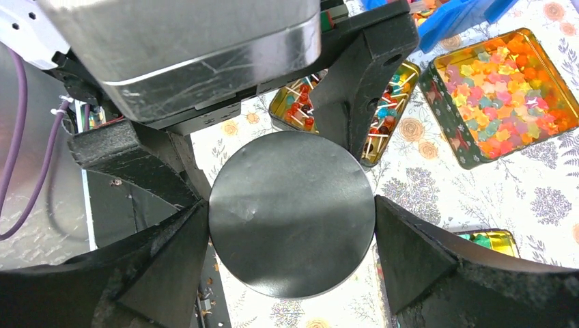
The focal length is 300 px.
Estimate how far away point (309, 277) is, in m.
0.135
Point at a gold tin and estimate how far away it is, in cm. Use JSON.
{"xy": [531, 114], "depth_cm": 45.6}
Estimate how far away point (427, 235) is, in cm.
9.3
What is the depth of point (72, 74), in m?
0.331
